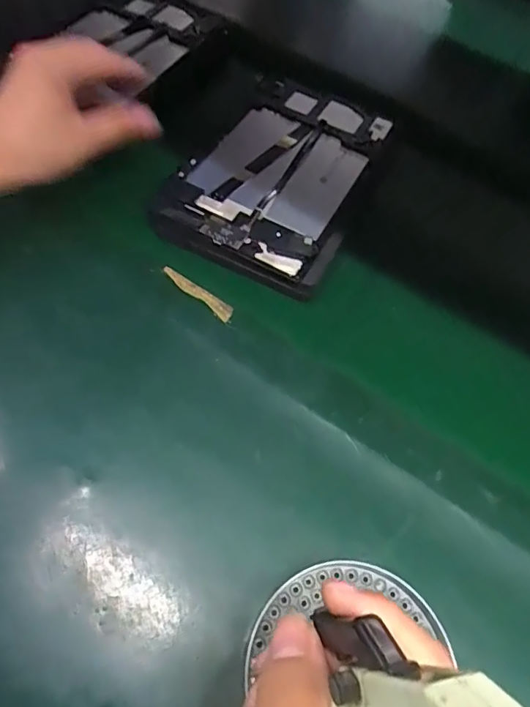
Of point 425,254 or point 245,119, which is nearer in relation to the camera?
point 245,119

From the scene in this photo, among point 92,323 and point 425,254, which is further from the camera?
point 425,254

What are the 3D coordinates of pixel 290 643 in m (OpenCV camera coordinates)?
(0.009, 0.099, 0.169)

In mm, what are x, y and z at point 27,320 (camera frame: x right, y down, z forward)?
(-183, -25, 384)

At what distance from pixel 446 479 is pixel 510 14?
31.45 inches

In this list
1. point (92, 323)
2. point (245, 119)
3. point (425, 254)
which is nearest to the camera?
point (92, 323)

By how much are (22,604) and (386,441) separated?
25.3cm

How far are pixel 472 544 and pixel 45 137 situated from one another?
0.393 m

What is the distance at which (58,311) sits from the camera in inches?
15.51

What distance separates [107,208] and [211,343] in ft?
0.546

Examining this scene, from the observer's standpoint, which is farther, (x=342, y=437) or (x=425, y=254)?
(x=425, y=254)

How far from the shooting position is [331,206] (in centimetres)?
43.7

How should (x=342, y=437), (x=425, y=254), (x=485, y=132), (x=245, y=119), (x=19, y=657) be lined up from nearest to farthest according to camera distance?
1. (x=19, y=657)
2. (x=342, y=437)
3. (x=245, y=119)
4. (x=485, y=132)
5. (x=425, y=254)

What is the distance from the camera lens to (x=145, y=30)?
0.542 metres

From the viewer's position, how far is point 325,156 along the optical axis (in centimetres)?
48.0

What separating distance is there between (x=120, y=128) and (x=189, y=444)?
0.788ft

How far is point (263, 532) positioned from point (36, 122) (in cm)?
30.2

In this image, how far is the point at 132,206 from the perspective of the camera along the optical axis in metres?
0.440

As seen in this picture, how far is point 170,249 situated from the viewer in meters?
0.416

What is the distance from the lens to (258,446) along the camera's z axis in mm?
341

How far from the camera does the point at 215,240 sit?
41.0cm

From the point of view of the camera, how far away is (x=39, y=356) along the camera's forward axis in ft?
1.233

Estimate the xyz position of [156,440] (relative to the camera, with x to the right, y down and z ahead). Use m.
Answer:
(-0.075, 0.060, 0.344)
